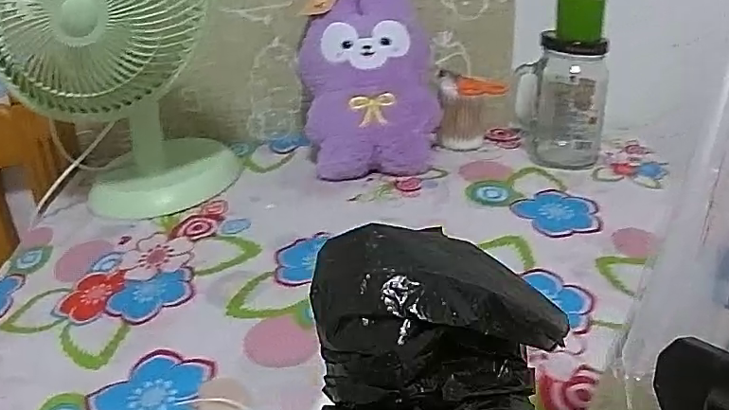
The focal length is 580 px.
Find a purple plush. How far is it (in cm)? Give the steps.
Pixel: (366, 58)
Edges: (306, 86), (430, 74)
Span in the image = sqrt((430 - 306)^2 + (86 - 74)^2) = 125 px
True span: about 12.9 cm
Distance = focal length * true span / span in the image = 580 * 12.9 / 125 = 59.9 cm
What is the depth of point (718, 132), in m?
0.122
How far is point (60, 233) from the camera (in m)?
0.491
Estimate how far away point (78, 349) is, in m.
0.353
